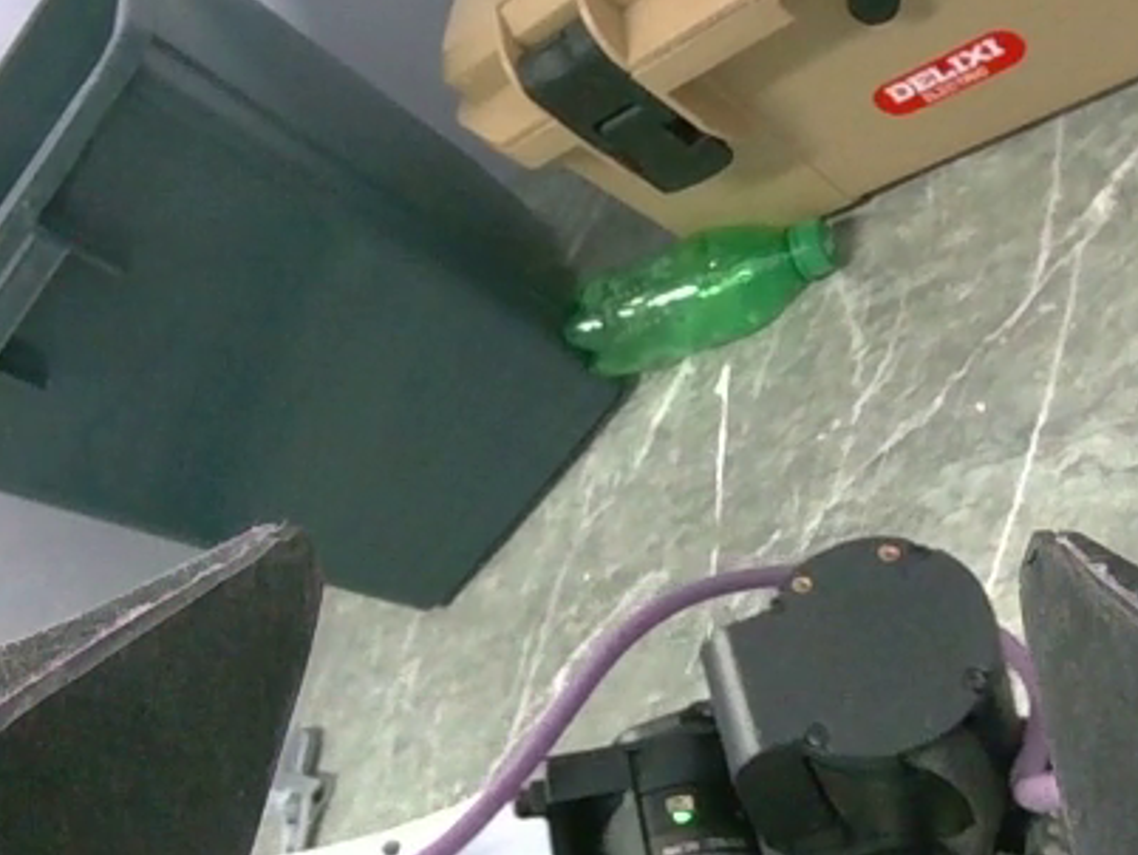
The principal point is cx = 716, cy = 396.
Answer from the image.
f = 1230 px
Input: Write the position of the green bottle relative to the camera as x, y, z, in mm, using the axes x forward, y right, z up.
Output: (691, -20, 52)
